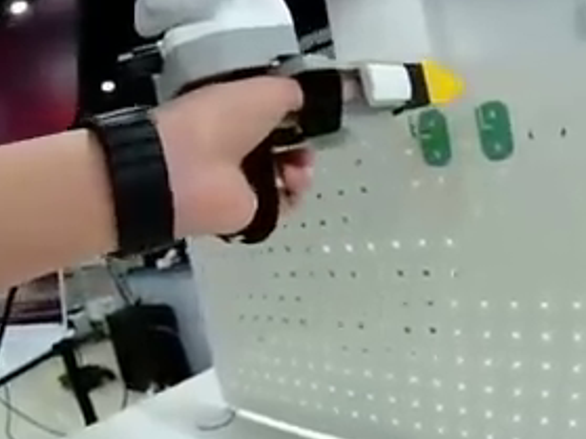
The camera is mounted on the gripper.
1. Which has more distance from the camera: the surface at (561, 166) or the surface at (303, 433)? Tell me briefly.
the surface at (303, 433)
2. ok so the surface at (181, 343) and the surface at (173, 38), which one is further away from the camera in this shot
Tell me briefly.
Farther: the surface at (181, 343)
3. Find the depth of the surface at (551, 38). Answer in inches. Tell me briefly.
86.4 inches or so.
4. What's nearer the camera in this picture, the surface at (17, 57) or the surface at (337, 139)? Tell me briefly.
That's the surface at (337, 139).
